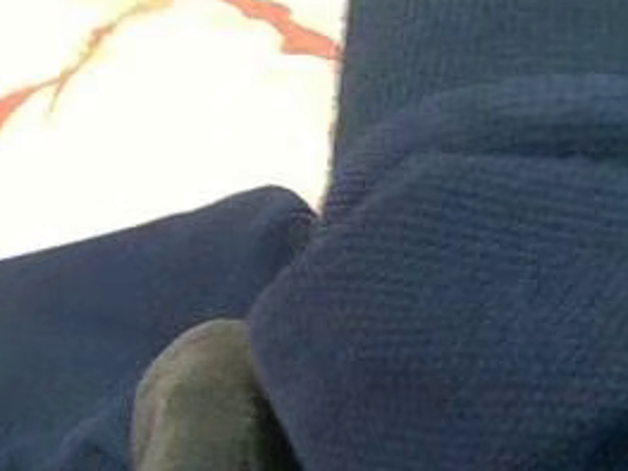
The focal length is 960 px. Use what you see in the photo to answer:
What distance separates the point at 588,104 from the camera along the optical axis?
0.208ft

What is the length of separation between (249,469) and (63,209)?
7.29 inches

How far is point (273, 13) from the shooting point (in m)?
0.300

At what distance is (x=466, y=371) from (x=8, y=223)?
0.196 metres

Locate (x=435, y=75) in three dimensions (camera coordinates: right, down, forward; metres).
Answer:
(0.009, -0.012, 0.075)

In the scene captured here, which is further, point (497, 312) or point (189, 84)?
point (189, 84)

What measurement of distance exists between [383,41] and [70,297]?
0.113 meters

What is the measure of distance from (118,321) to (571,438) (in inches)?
5.13

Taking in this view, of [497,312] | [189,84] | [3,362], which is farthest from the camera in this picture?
[189,84]

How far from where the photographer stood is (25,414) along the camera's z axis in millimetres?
165

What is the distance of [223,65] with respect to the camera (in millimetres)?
279

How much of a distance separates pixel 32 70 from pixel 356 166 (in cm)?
23.6

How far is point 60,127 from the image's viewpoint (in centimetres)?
26.2

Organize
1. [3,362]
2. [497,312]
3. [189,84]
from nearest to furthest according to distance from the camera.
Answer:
1. [497,312]
2. [3,362]
3. [189,84]

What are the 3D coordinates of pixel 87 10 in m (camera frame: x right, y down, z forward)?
(-0.071, -0.070, 0.309)

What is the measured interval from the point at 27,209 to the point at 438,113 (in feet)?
0.617

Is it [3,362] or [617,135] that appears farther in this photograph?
[3,362]

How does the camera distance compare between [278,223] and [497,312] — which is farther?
[278,223]

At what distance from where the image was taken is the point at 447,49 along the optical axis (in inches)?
3.02

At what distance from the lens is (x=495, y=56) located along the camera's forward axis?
0.241 ft

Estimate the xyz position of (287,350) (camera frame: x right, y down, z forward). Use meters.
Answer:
(-0.002, 0.008, 0.065)

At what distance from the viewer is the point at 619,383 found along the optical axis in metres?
0.055

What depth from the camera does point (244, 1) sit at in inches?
12.04
